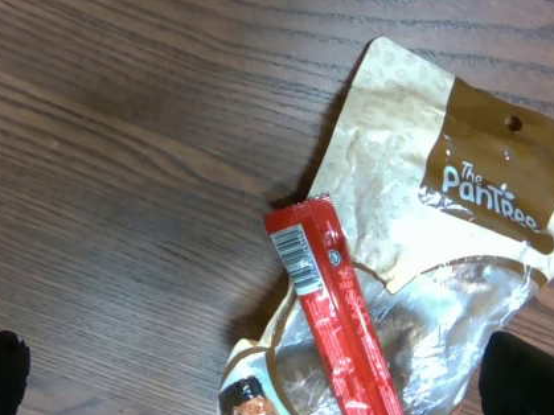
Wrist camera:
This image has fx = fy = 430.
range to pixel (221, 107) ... 204 mm.
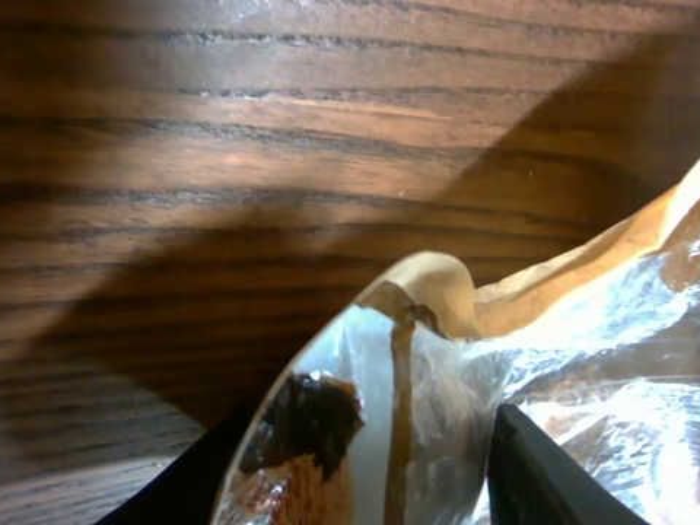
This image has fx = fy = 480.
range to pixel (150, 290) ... 77 mm.
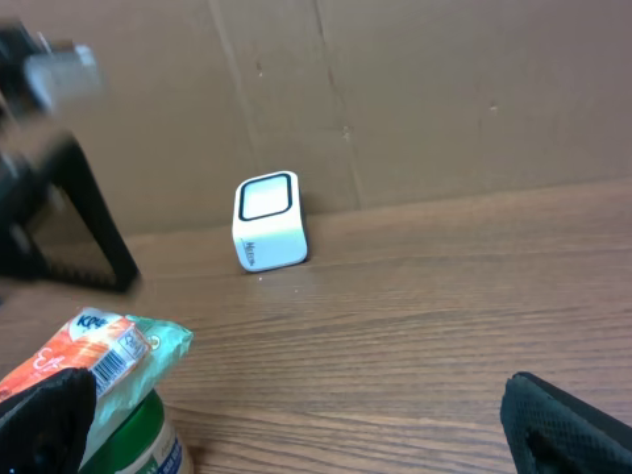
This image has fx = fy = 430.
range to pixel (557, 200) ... 533 mm.
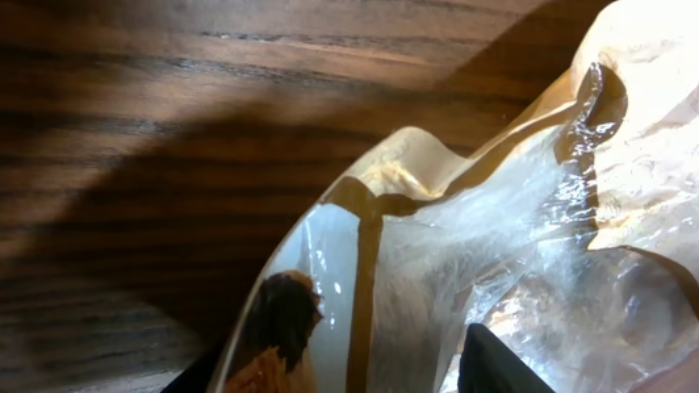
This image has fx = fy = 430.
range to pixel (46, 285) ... 71 mm.
